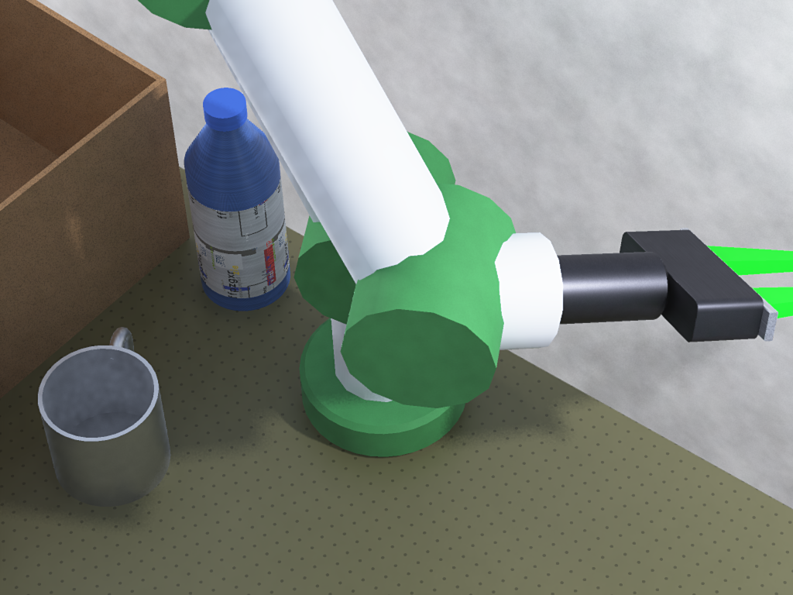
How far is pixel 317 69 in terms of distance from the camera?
49.66 inches

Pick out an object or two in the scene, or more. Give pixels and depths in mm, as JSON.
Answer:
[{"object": "bottle", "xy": [237, 207], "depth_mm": 1569}]

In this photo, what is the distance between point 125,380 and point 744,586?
45.2cm

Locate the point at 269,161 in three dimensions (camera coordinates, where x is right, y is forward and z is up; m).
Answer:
(-0.090, 1.567, 0.096)

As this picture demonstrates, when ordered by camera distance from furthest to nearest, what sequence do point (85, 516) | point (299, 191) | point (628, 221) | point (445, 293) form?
point (628, 221)
point (85, 516)
point (299, 191)
point (445, 293)

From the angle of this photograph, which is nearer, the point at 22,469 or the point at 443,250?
the point at 443,250

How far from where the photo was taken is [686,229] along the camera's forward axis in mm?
1432

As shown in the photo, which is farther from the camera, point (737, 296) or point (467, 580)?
point (467, 580)

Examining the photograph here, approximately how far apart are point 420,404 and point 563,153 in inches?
19.81

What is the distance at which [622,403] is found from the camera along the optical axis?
195.6cm

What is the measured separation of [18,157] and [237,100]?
0.966ft

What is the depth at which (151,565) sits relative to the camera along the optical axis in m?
1.51

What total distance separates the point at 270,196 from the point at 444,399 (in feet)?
1.06

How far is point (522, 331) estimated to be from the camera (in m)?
1.31

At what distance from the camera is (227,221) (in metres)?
1.58

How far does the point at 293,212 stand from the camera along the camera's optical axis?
2096 millimetres

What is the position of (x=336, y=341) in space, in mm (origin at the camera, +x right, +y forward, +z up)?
(-42, 1535, -30)

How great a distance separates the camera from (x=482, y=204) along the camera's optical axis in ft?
4.30
